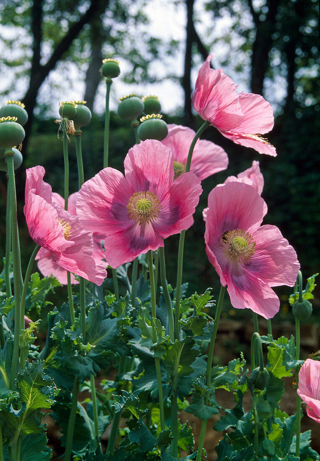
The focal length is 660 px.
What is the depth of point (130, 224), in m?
0.53
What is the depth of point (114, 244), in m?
0.51
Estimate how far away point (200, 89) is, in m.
0.53
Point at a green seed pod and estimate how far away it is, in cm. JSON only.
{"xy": [152, 128], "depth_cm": 53.2}
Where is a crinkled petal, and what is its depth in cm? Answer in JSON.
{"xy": [217, 97], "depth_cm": 53.0}
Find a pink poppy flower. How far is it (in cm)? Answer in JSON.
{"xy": [247, 249], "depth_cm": 53.7}
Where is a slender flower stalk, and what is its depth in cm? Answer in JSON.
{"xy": [15, 265], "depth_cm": 47.5}
